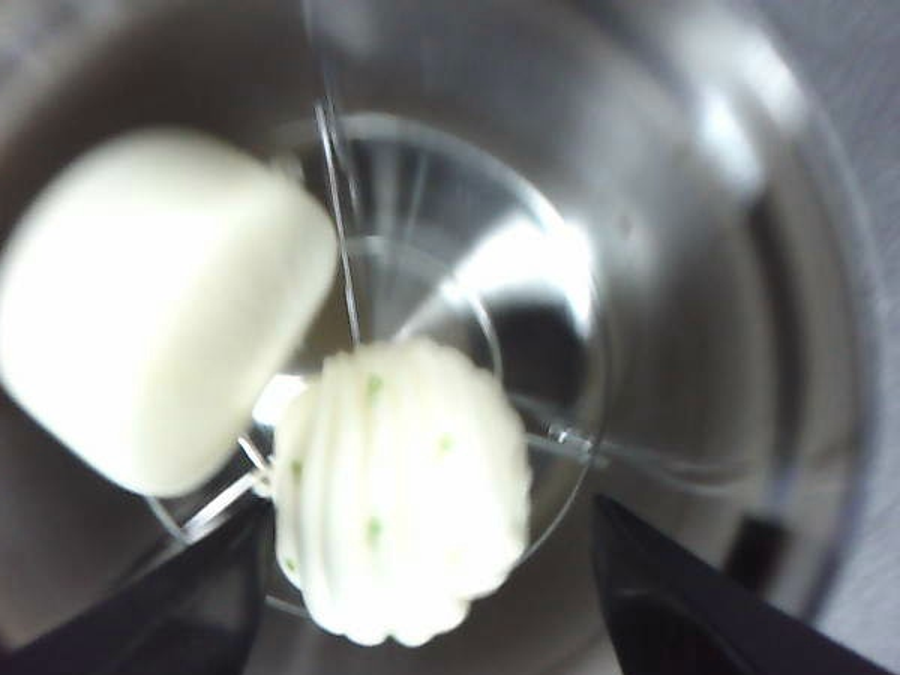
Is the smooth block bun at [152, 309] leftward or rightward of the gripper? Left.
